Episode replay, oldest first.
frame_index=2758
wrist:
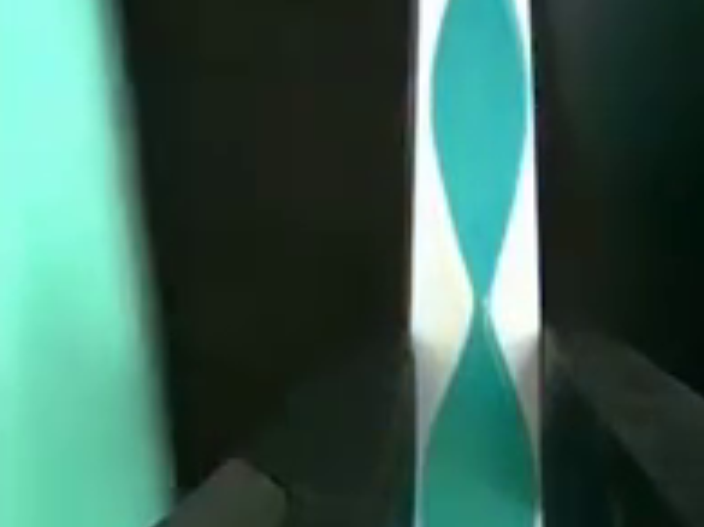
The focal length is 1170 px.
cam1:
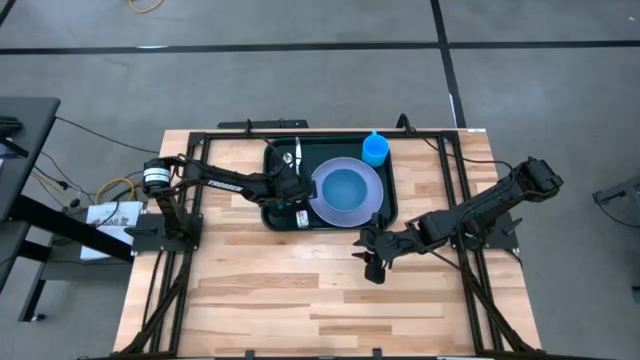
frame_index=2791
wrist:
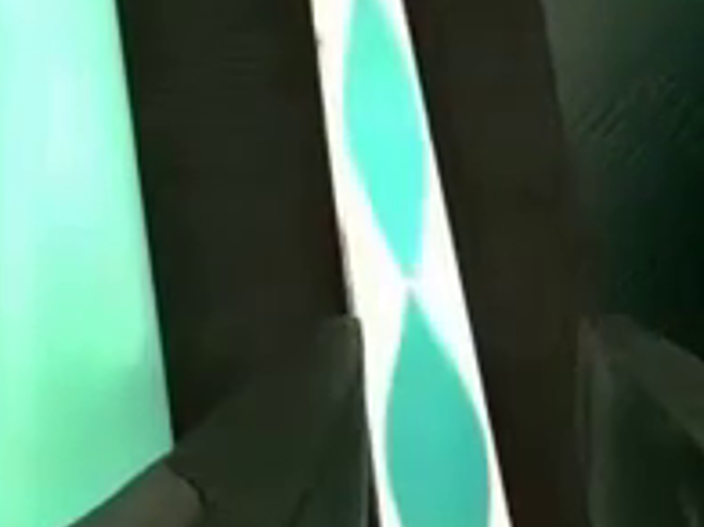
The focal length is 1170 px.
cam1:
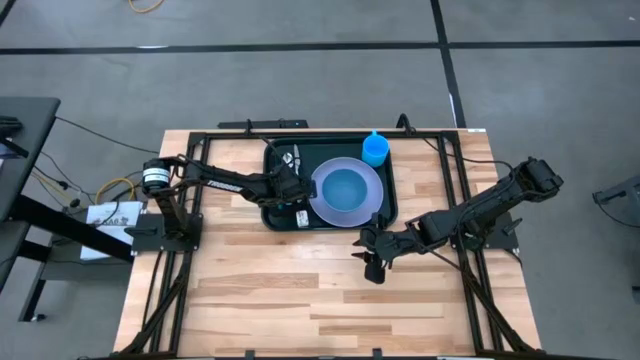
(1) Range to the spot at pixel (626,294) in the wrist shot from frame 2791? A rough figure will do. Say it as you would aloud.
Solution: fifteen centimetres
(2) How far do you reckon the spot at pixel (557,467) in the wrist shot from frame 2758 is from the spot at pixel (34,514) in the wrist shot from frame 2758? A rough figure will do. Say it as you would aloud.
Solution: five centimetres
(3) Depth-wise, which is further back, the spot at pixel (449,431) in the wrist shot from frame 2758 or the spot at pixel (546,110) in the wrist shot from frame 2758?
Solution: the spot at pixel (546,110) in the wrist shot from frame 2758
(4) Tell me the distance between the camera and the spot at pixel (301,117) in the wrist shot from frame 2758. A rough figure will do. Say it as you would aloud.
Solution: thirteen centimetres
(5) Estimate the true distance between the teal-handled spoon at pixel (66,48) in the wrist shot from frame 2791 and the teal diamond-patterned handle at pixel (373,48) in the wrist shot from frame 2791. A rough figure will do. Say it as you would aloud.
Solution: four centimetres
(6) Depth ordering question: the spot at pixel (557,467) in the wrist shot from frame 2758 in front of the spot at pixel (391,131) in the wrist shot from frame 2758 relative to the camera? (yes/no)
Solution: yes
